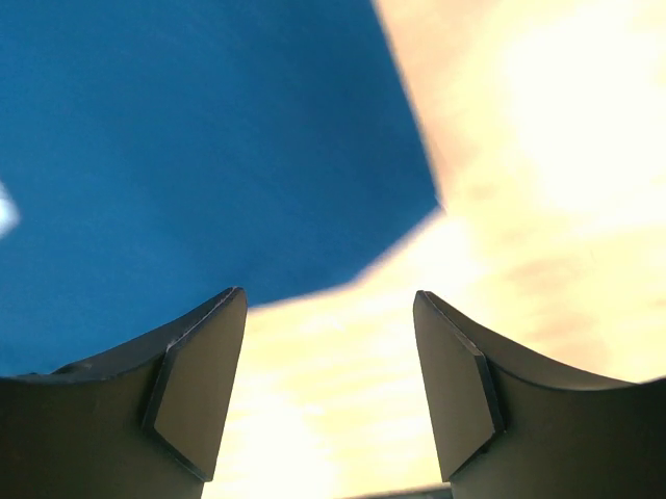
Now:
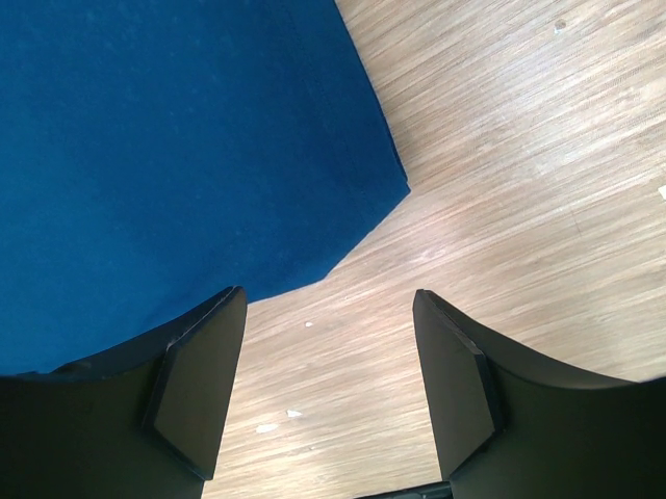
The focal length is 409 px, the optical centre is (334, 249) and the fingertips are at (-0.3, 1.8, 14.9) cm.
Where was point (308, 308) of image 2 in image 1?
[337, 310]
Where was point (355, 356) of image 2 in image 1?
[378, 357]
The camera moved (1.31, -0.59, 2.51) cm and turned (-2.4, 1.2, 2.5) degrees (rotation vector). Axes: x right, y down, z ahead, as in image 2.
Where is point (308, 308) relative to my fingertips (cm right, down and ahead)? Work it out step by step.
In image 1: (337, 310)
Lens distortion: small
Corrected for the turn = (337, 310) rotated by (2.4, -1.2, -2.5) degrees = (331, 293)
Disparity in x = 331 - 308 = 23 px
Pixels from centre = 331 - 334 = -3 px
Depth = (focal length * move right - pixels from centre * move ahead) / disparity = (409 * 1.31 - (-3) * 2.51) / 23 = (535.79 - (-7.53)) / 23 = 543.32 / 23 = 23.6 cm
Right of the camera = (x - centre x) * depth / focal length = (308 - 334) * 23.6 / 409 = -1.5 cm
Down from the camera = (y - centre y) * depth / focal length = (308 - 249) * 23.6 / 409 = 3.4 cm
Offset = (right, down, depth) - fingertips = (-1.5, 3.4, 23.6) - (-0.3, 1.8, 14.9) = (-1.2, 1.6, 8.7) cm
Would closing now pinch that exact spot? no
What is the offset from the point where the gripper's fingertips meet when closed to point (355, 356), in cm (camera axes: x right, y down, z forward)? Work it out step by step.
In image 1: (378, 357)
Lens distortion: small
Corrected for the turn = (378, 357) rotated by (2.4, -1.2, -2.5) degrees = (373, 337)
Disparity in y = 337 - 356 = -19 px
Pixels from centre = 337 - 249 = 88 px
Depth = (focal length * move down - pixels from centre * move ahead) / disparity = (409 * (-0.59) - 88 * 2.51) / (-19) = (-241.31 - 220.88) / (-19) = -462.19 / (-19) = 24.3 cm
Right of the camera = (x - centre x) * depth / focal length = (355 - 334) * 24.3 / 409 = 1.2 cm
Down from the camera = (y - centre y) * depth / focal length = (356 - 249) * 24.3 / 409 = 6.4 cm
Offset = (right, down, depth) - fingertips = (1.2, 6.4, 24.3) - (-0.3, 1.8, 14.9) = (1.5, 4.6, 9.4) cm
Would closing now pinch that exact spot? no
